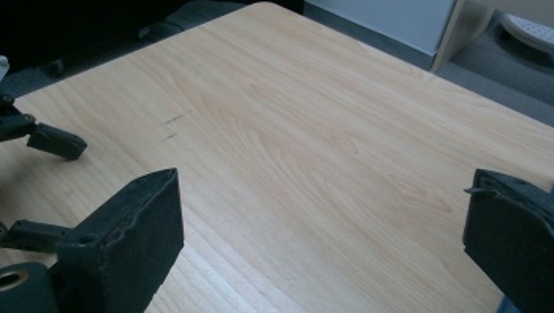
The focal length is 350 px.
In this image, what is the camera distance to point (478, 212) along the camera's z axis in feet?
0.275

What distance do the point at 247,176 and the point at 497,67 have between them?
1.656 m

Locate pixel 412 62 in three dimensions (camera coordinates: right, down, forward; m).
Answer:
(0.612, -0.425, 1.529)

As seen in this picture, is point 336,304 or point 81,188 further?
point 81,188

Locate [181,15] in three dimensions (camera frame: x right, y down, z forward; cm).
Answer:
(-47.8, -71.1, 175.8)

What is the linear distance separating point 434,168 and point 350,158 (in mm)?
81

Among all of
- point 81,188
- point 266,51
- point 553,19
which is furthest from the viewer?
point 553,19

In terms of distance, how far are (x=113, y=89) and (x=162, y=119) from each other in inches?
3.38

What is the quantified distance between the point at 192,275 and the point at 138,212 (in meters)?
0.195

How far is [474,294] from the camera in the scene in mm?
237

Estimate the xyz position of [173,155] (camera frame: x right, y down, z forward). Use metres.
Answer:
(-0.098, -0.001, 0.331)

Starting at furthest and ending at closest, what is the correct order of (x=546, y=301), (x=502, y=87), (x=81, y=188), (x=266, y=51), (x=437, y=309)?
(x=502, y=87)
(x=266, y=51)
(x=81, y=188)
(x=437, y=309)
(x=546, y=301)

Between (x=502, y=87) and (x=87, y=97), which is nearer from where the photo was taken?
(x=87, y=97)

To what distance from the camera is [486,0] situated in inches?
48.15

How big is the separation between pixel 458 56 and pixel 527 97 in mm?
366

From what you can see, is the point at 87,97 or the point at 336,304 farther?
the point at 87,97

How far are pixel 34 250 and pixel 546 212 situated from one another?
291 millimetres

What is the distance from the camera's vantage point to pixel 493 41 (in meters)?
1.694

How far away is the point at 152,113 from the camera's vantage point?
0.375m

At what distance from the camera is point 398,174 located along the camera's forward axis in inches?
12.42

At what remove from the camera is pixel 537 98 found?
4.500 feet

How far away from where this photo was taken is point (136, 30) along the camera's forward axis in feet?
5.076

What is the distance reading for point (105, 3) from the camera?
1.370m
